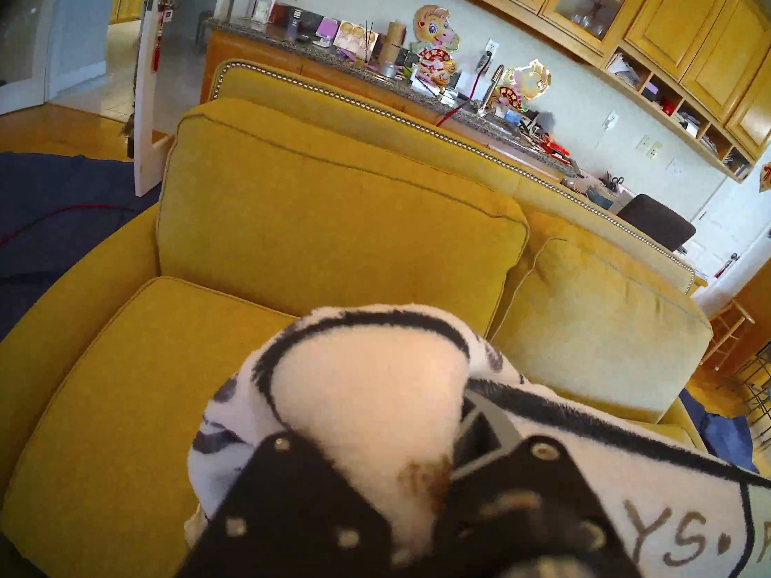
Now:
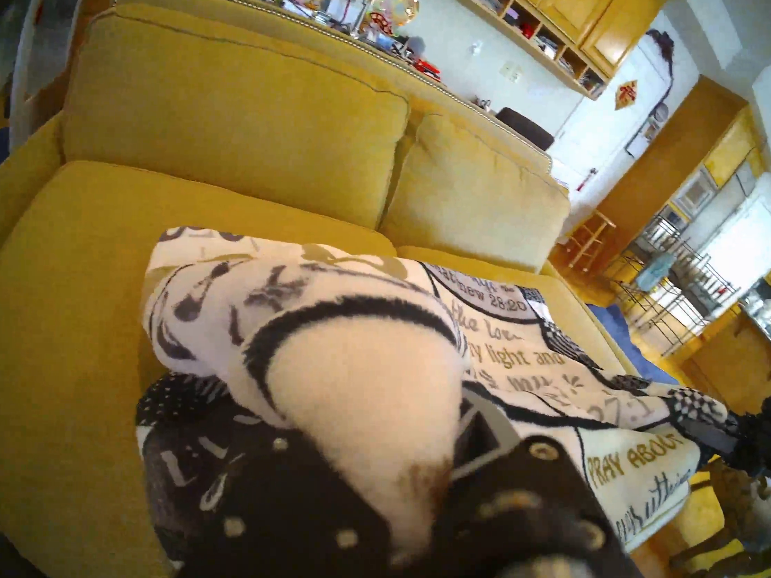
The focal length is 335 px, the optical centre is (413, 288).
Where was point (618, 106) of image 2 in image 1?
[763, 188]
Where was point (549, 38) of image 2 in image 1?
[691, 115]
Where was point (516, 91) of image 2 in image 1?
[653, 168]
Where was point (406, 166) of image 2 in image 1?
[518, 294]
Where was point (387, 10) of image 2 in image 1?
[517, 84]
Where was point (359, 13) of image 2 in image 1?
[487, 89]
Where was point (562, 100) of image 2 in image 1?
[704, 179]
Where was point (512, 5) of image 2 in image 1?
[651, 79]
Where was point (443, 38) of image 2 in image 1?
[575, 112]
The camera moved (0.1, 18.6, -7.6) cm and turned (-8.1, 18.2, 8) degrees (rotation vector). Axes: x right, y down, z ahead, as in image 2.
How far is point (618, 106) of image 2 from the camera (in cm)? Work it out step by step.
Match in image 1: (763, 188)
Lens distortion: too large to triangulate
Depth by eye: about 281.1 cm
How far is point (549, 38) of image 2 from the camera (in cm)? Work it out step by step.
Match in image 1: (691, 115)
Lens distortion: too large to triangulate
Depth by eye: about 197.9 cm
